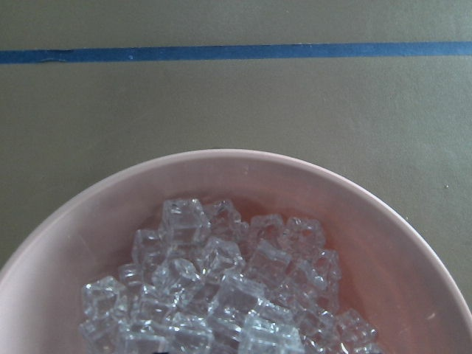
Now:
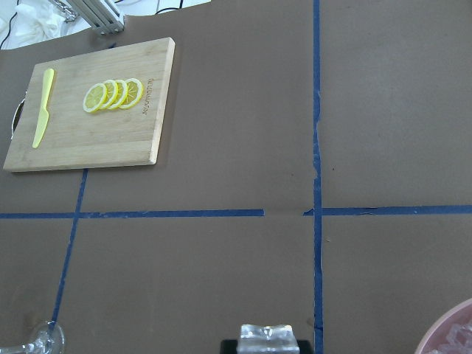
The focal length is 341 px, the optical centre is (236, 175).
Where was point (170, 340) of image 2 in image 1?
out of view
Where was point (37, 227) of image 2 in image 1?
out of view
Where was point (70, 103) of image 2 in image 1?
out of view
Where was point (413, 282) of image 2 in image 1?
[115, 169]
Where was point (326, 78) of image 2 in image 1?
out of view
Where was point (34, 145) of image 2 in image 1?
out of view
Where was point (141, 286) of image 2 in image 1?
out of view
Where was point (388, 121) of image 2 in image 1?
out of view
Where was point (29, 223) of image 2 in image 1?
out of view
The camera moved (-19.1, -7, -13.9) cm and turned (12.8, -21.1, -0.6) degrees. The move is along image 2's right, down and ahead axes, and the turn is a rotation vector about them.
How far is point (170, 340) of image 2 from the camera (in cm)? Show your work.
Match in image 1: out of view, so can't triangulate
Estimated depth ≈ 44.9 cm
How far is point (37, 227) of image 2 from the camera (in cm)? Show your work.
Match in image 1: out of view, so can't triangulate
Estimated depth ≈ 59.0 cm
